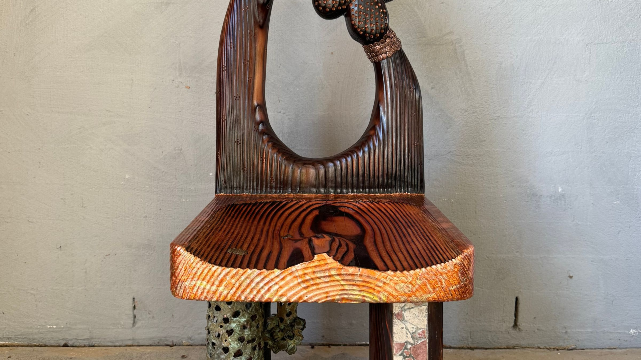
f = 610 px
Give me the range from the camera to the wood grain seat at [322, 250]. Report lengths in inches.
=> 35.3 inches
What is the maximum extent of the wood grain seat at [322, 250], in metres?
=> 0.450 metres
